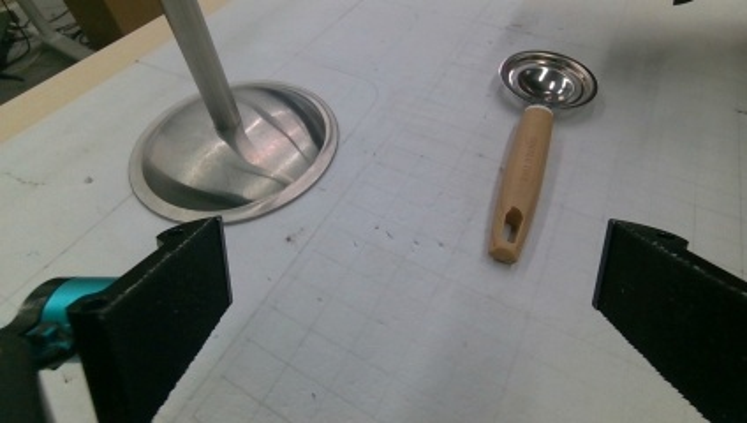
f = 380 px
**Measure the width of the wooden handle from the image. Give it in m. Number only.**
0.023

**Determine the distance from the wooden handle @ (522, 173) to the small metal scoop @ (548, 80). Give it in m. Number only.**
0.122

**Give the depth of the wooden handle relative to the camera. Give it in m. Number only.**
0.238

